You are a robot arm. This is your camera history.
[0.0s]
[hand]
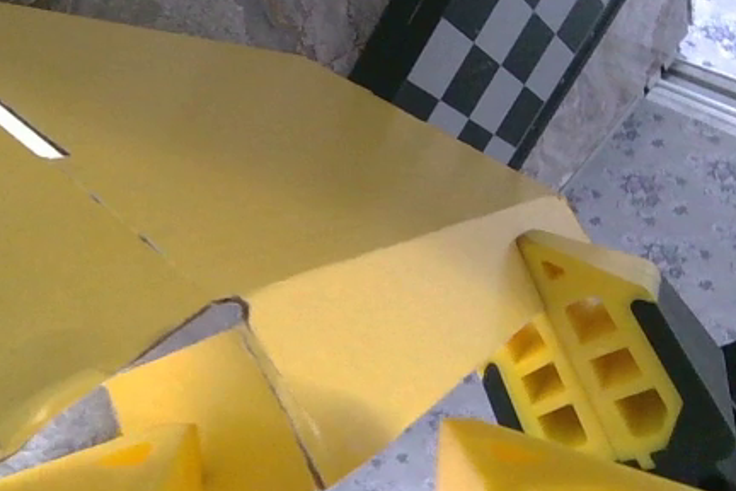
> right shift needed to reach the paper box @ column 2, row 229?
No.
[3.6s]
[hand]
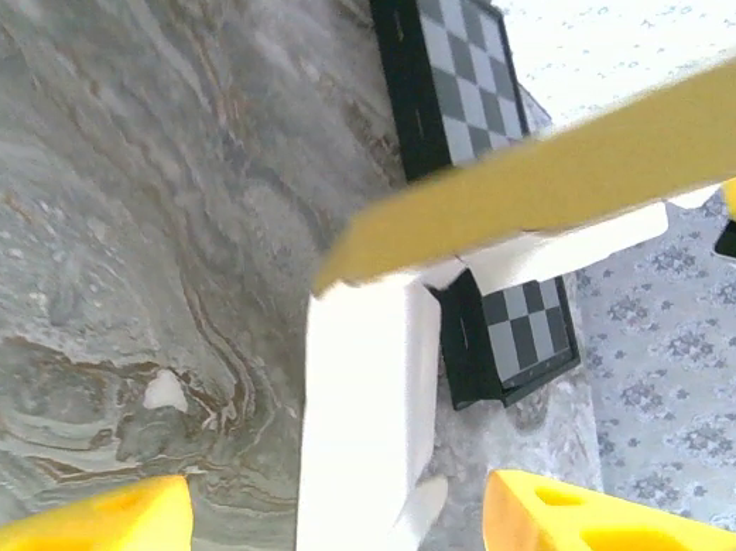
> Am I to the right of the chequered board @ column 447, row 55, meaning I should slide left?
No.
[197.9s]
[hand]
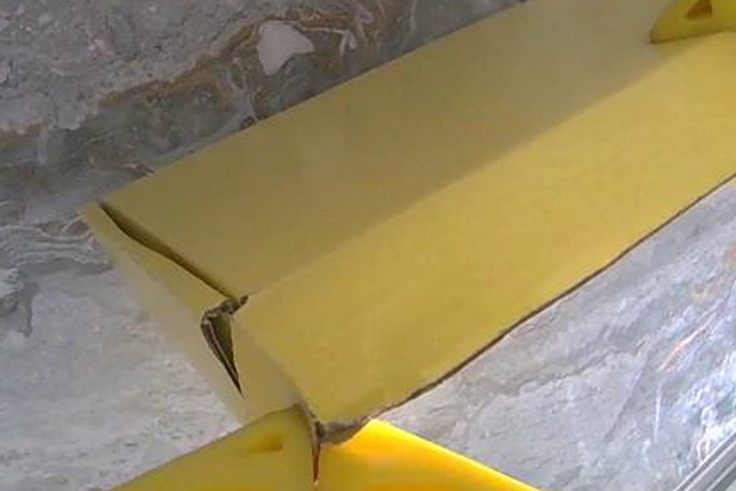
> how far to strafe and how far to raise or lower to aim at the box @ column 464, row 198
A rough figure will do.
You'd go 26 millimetres right and 23 millimetres up.
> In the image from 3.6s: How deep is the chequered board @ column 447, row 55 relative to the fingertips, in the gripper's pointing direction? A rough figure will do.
Estimated 407 millimetres.
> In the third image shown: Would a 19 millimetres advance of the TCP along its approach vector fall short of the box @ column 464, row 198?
Yes.
